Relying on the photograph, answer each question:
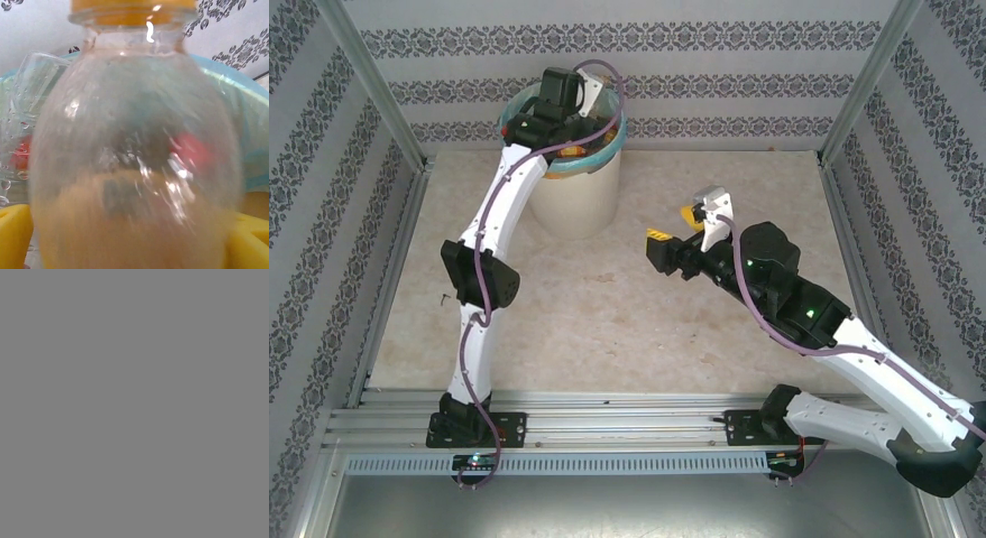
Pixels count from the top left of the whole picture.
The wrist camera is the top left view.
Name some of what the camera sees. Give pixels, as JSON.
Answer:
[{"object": "clear plastic bottle", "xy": [136, 168]}]

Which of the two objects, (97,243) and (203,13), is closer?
(97,243)

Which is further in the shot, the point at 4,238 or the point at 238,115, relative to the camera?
the point at 238,115

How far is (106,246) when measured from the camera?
0.064 metres

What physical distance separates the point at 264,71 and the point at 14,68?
18.73 inches

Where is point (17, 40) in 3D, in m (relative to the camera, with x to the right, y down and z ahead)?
(-0.121, -0.097, 0.218)

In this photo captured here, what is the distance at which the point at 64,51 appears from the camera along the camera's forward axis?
0.251m

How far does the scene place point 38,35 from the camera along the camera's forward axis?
0.225m

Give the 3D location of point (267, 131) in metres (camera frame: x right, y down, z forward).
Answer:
(0.061, -0.002, 0.107)

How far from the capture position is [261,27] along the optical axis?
14.87 inches

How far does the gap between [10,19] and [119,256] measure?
0.231 meters

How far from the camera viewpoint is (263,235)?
0.074 meters

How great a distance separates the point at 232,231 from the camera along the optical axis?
7.4 centimetres

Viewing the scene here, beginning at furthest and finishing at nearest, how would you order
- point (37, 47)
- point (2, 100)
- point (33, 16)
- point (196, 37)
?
point (196, 37), point (37, 47), point (33, 16), point (2, 100)

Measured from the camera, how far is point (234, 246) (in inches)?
2.87

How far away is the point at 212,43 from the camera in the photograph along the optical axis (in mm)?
355

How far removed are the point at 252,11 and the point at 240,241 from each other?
373 millimetres
